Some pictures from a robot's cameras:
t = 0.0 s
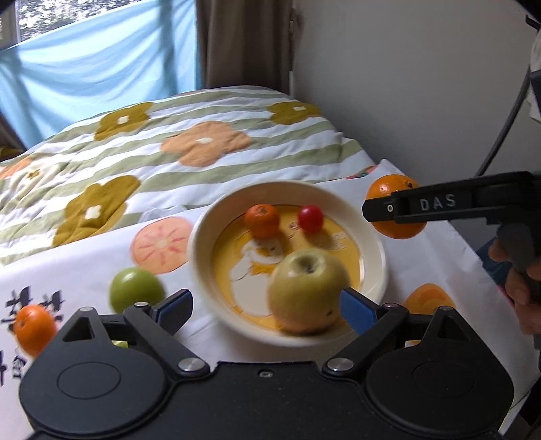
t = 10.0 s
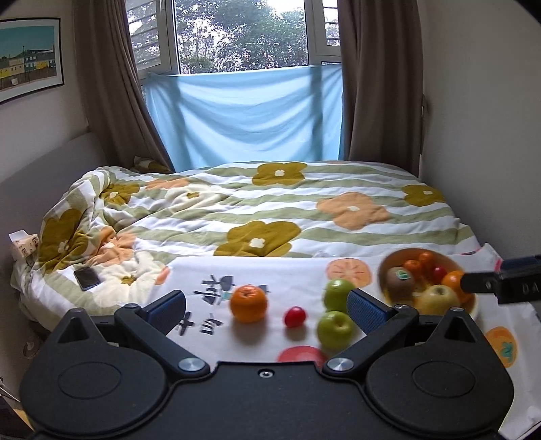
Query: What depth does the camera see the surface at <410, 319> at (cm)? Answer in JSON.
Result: {"value_cm": 8.3}
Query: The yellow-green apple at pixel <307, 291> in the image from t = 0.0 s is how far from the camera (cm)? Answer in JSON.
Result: {"value_cm": 18.1}
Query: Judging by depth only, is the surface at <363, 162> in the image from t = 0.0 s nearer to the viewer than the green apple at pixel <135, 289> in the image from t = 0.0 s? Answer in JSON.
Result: {"value": false}
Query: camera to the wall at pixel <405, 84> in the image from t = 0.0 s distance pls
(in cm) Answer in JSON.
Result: {"value_cm": 64.7}
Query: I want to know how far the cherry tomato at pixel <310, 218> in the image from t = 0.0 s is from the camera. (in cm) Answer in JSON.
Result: {"value_cm": 27.8}
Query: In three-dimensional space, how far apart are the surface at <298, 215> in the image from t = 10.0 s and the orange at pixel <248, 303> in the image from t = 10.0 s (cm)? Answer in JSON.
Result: {"value_cm": 63.5}
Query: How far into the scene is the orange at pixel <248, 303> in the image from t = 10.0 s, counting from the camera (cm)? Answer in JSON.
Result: {"value_cm": 35.0}
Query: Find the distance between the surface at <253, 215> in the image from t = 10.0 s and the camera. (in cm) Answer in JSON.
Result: {"value_cm": 98.7}
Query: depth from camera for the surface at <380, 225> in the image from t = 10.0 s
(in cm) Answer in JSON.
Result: {"value_cm": 86.2}
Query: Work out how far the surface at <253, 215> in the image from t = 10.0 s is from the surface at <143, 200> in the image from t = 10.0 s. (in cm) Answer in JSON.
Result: {"value_cm": 56.5}
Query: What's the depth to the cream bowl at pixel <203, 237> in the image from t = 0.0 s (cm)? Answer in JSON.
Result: {"value_cm": 25.4}
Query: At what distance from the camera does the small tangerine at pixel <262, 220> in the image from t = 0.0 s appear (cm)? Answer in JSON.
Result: {"value_cm": 26.7}
